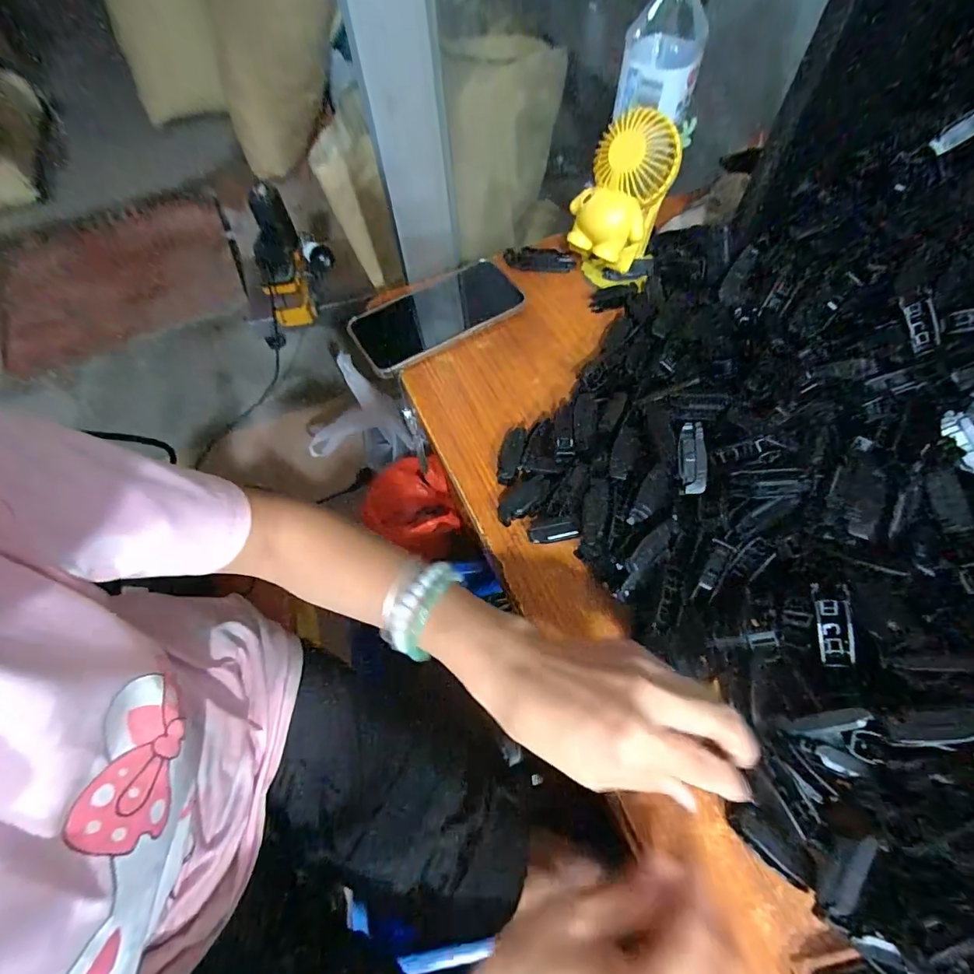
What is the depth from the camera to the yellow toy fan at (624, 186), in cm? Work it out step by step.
Edge pixels: (652, 107), (593, 285)
Real size across the view ≈ 17.1 cm
Size in pixels = √((652 − 593)² + (285 − 107)²) = 188 px
Focal length ≈ 460 px
Distance = focal length × real size / size in pixels = 460 × 17.1 / 188 = 41.8 cm
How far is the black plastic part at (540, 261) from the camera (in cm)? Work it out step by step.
Edge pixels: (502, 257), (576, 262)
Real size across the view ≈ 8.0 cm
Size in pixels = √((576 − 502)² + (262 − 257)²) = 74 px
Distance = focal length × real size / size in pixels = 460 × 8.0 / 74 = 49.7 cm
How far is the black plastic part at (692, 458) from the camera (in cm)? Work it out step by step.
Edge pixels: (690, 422), (694, 495)
Real size across the view ≈ 5.1 cm
Size in pixels = √((694 − 690)² + (495 − 422)²) = 73 px
Distance = focal length × real size / size in pixels = 460 × 5.1 / 73 = 32.1 cm
